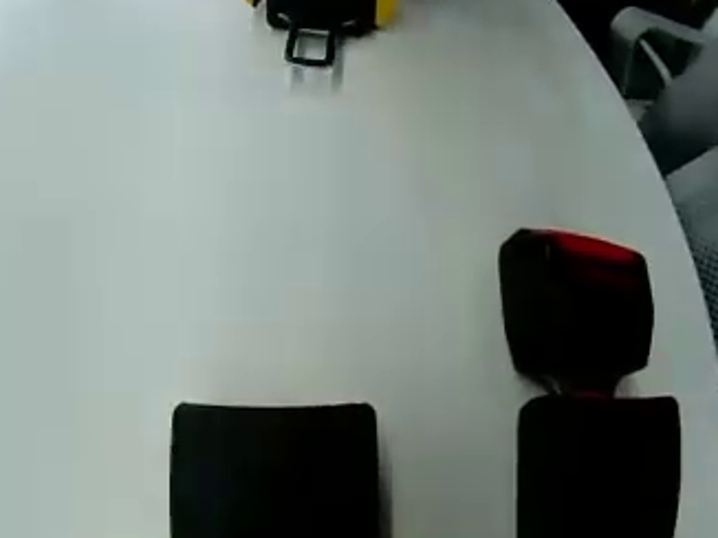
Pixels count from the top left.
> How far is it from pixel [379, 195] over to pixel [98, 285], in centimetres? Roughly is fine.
10 cm
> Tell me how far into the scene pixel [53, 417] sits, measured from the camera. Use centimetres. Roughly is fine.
12 cm
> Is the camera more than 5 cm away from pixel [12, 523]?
yes
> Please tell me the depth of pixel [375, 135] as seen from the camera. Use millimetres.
184 mm
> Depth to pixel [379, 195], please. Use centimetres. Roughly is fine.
17 cm
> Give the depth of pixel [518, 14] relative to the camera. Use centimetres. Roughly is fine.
25 cm
